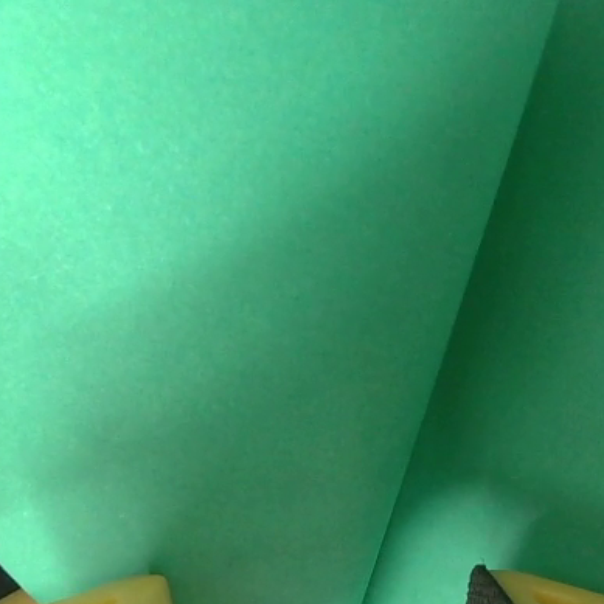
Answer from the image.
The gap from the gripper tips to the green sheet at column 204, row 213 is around 6.0 cm.
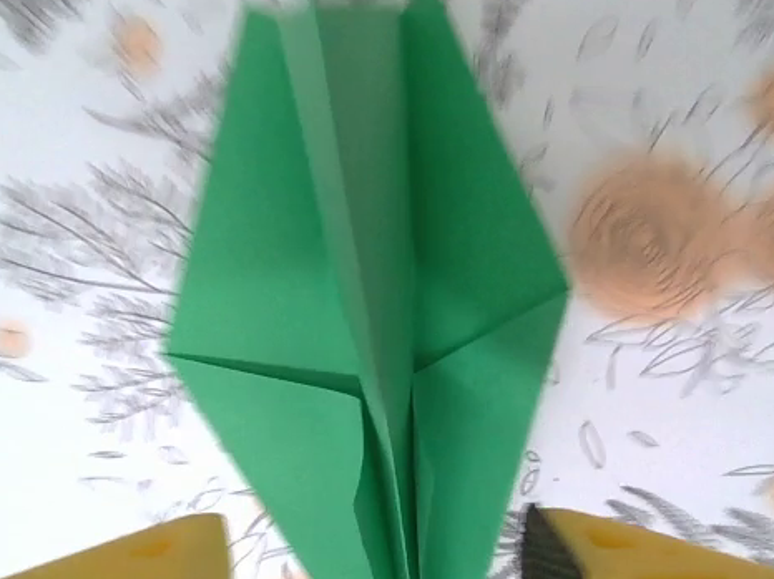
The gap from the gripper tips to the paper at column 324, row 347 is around 8.0 cm.
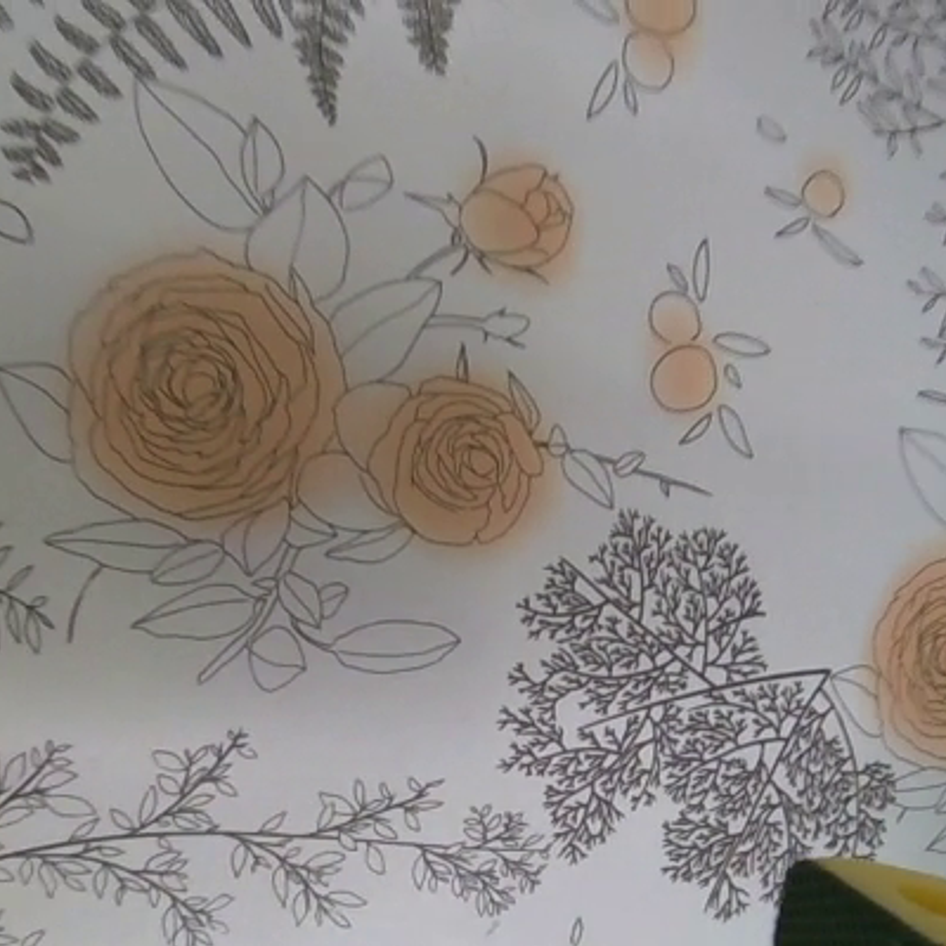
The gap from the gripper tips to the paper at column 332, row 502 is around 6.5 cm.
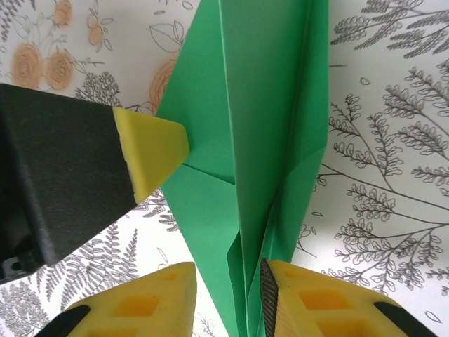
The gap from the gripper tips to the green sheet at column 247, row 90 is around 6.0 cm.
